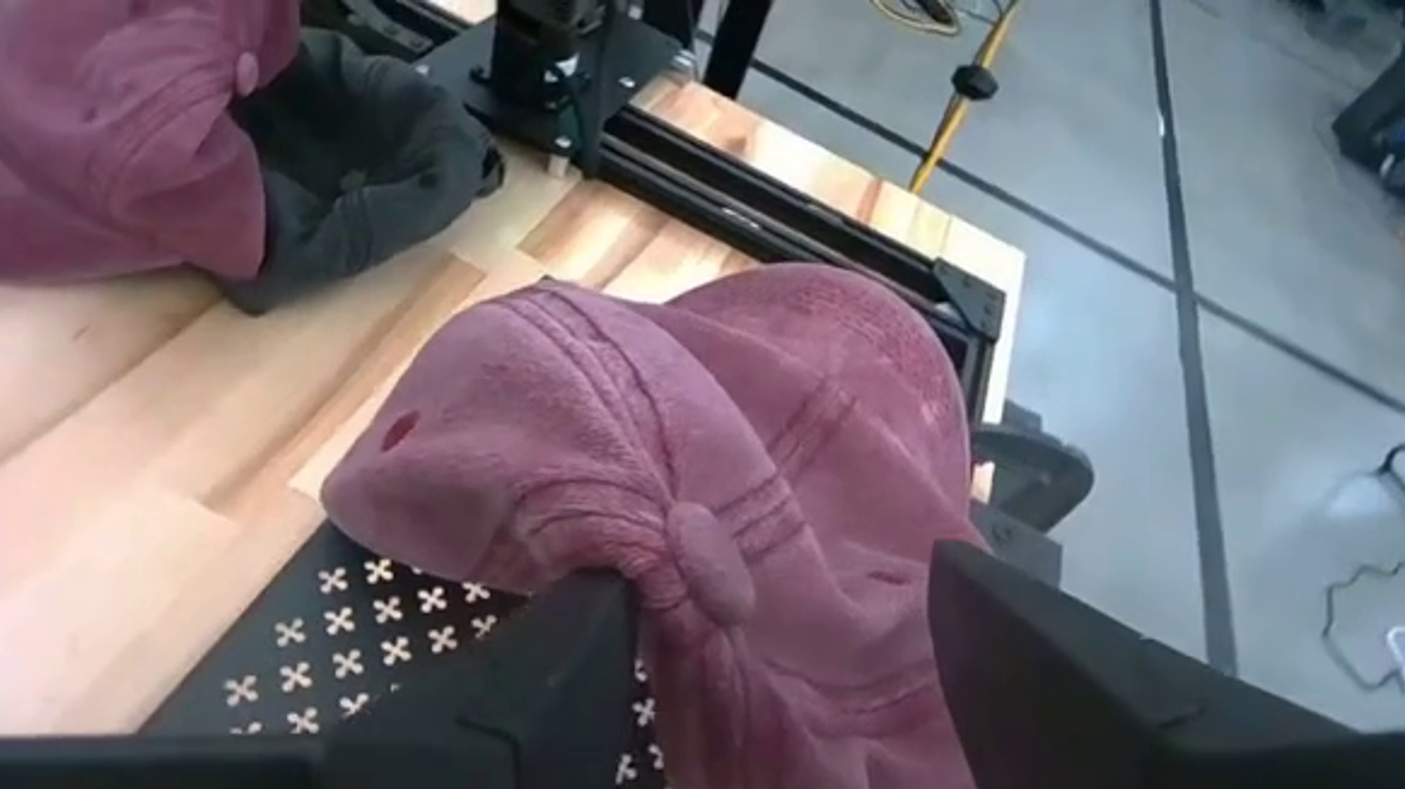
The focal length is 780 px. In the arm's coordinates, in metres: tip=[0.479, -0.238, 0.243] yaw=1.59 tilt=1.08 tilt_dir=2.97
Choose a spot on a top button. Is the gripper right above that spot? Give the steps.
Top button: pixel (710, 568)
Going straight down, the gripper lands at: (756, 612)
Gap right in the image ≈ -0.009 m
Gap up in the image ≈ 0.003 m
Image right, in the arm's axes = (cos(yaw), sin(yaw)) = (cos(1.59), sin(1.59)) = (-0.019, 1.000)
Image up, in the arm's axes = (-sin(yaw), cos(yaw)) = (-1.000, -0.019)
Move = gap right · image right + gap up · image up = -0.009 · (-0.019, 1.000) + 0.003 · (-1.000, -0.019) = (-0.003, -0.009) m
New position = tip + move = (0.479, -0.238) + (-0.003, -0.009) = (0.476, -0.247) m
Distance to move = √((-0.003)² + (-0.009)²) = 0.009 m
Lined up (within 0.02 m)? 0.009 < 0.02, so yes
